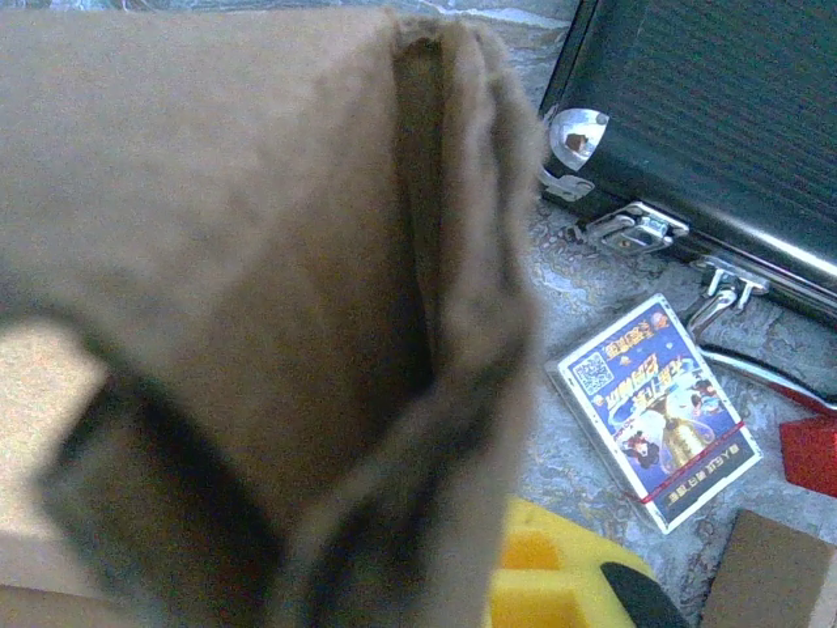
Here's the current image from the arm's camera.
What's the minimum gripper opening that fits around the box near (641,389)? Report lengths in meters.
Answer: Around 0.06 m
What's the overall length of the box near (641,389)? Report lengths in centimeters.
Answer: Around 9 cm
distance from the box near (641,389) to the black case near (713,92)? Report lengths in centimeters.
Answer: Around 12 cm
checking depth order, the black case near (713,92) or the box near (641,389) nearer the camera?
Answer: The black case
